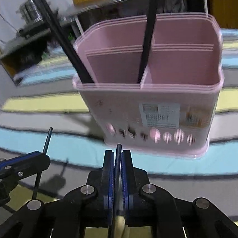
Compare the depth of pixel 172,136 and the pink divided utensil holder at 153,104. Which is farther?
Pixel 172,136
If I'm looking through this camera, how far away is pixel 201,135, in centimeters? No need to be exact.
17 centimeters
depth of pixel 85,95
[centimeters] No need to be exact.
17 centimeters
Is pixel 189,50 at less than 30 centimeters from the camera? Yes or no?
Yes
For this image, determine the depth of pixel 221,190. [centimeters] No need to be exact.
16 centimeters
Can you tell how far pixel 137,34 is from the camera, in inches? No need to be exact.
8 inches
